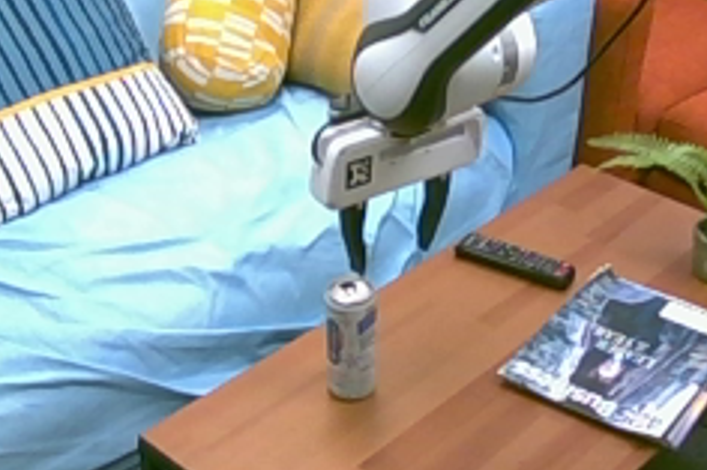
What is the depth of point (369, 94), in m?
0.996
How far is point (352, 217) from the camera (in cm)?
120.1
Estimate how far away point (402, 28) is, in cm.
95.9
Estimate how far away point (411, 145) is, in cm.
118.4
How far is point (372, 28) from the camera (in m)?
0.991
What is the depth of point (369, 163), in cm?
116.0
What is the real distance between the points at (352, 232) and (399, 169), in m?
0.084
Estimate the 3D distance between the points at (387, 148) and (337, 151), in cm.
6.4
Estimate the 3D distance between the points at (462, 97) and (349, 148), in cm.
16.0
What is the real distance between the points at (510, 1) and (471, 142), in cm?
34.9
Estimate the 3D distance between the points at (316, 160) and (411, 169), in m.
0.106
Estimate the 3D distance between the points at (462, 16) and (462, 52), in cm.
2.9
